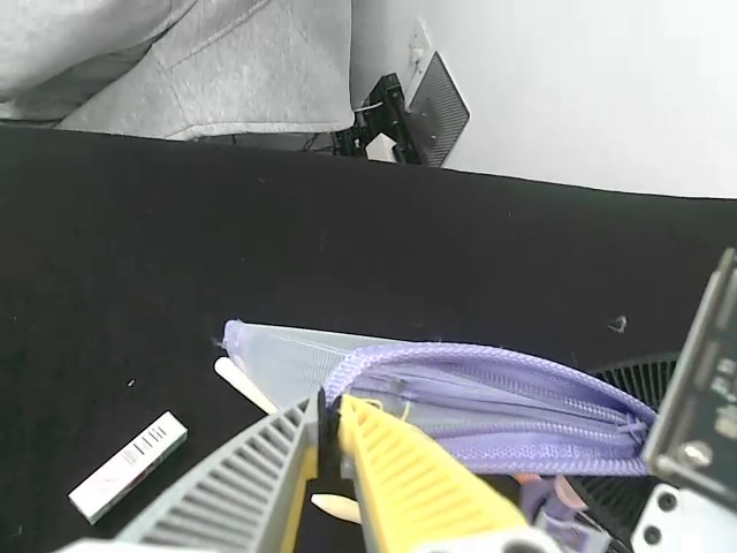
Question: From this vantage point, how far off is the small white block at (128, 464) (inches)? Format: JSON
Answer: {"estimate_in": 10.6}

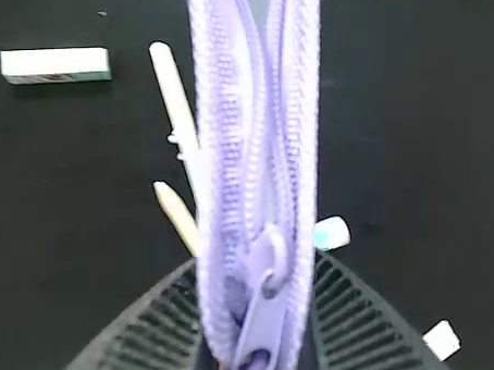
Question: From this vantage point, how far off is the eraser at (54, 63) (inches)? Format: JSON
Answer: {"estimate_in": 12.7}

